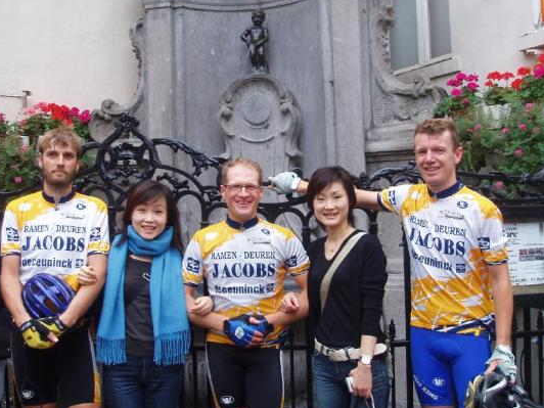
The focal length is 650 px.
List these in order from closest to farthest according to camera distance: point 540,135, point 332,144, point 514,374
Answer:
1. point 514,374
2. point 540,135
3. point 332,144

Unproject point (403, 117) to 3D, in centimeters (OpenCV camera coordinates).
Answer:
(128, -85, 635)

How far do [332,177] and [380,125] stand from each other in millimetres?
3708

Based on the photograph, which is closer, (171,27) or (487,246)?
(487,246)

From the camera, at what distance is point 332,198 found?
2857mm

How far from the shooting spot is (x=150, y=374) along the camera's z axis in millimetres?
2837

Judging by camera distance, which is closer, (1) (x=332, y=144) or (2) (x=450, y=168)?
(2) (x=450, y=168)

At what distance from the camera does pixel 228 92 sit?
694cm

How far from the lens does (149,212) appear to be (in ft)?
9.60

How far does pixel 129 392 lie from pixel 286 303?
789 millimetres

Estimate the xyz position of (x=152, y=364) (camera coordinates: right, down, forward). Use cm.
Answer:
(-52, 71, 284)

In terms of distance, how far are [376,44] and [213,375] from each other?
15.1ft

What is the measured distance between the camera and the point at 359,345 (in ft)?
8.91

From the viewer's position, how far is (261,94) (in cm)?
692

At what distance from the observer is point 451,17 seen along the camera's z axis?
8.15 m

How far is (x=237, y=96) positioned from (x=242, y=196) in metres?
4.23

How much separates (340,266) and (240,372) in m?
0.65

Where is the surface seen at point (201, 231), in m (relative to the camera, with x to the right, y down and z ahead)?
(-0.33, 0.13, 3.00)

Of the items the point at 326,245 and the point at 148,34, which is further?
the point at 148,34

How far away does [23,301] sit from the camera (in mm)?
2878

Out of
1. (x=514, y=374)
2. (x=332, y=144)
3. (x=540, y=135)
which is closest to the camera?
(x=514, y=374)

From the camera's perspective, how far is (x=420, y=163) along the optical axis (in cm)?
290

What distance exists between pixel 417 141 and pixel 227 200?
90 cm
